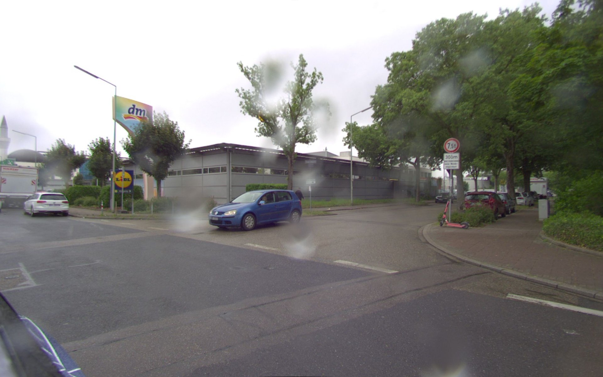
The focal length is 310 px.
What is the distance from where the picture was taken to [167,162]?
71.4ft

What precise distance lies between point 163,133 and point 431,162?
30398 mm

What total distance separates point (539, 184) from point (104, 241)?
5783 centimetres

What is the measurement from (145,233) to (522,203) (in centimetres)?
2893

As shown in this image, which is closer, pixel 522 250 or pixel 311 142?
pixel 522 250

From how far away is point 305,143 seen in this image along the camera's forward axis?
2189 cm

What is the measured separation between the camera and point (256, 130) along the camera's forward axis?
69.4ft

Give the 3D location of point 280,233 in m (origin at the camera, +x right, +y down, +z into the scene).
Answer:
(-0.52, 1.46, 10.29)

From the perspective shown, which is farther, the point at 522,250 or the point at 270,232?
the point at 270,232

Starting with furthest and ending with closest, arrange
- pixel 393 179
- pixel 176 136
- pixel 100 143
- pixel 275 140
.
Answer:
pixel 393 179
pixel 100 143
pixel 176 136
pixel 275 140

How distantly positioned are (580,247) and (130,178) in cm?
2613

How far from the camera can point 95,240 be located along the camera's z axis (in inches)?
362

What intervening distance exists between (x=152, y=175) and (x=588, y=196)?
77.2 ft

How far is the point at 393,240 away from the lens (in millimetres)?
9118

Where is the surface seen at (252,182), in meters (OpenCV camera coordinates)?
(-3.94, -0.43, 27.64)

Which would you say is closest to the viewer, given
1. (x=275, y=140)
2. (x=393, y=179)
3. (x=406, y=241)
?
(x=406, y=241)

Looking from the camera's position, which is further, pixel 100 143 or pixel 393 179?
pixel 393 179

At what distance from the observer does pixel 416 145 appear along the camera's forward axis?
96.6ft

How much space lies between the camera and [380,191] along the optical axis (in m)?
46.4

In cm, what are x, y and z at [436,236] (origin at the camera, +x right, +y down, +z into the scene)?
(444, 153, 999)

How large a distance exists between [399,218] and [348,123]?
23.5 metres

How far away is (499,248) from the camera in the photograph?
7813mm

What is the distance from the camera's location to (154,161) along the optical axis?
72.1 ft
